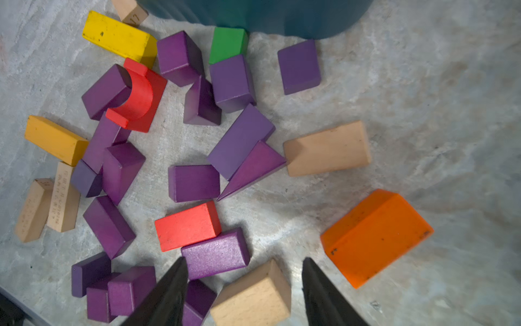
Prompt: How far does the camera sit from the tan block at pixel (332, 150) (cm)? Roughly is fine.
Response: Roughly 14 cm

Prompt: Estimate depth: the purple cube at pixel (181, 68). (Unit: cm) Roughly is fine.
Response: Roughly 16 cm

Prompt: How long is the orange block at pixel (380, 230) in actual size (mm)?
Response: Roughly 62 mm

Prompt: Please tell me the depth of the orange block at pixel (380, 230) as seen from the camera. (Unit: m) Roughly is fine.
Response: Roughly 0.12 m

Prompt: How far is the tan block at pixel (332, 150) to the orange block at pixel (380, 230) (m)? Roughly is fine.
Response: Roughly 0.06 m

